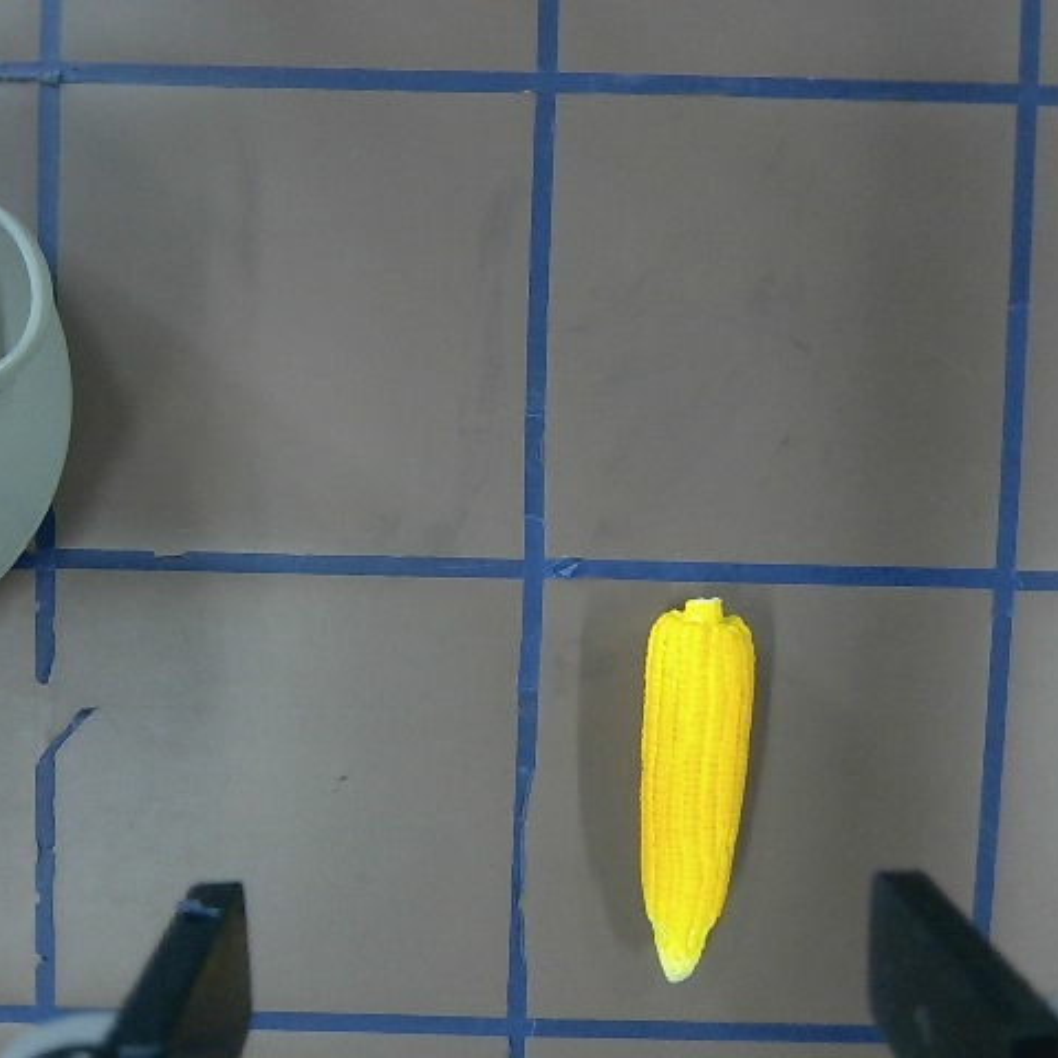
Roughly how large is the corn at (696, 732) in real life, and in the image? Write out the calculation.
Actual span ≈ 18.8 cm
Endpoints: (682, 980), (704, 599)
Apparent span = √((704 - 682)² + (980 - 599)²) = 382 px
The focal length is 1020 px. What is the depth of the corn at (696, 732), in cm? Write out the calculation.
Distance = focal length × actual span / apparent span = 1020 × 18.8 / 382 = 50.2 cm
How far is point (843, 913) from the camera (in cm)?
52.0
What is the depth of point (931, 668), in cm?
51.2
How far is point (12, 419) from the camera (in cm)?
41.0
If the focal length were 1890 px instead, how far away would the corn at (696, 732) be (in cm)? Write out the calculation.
Distance = focal length × actual span / apparent span = 1890 × 18.8 / 382 = 93.0 cm
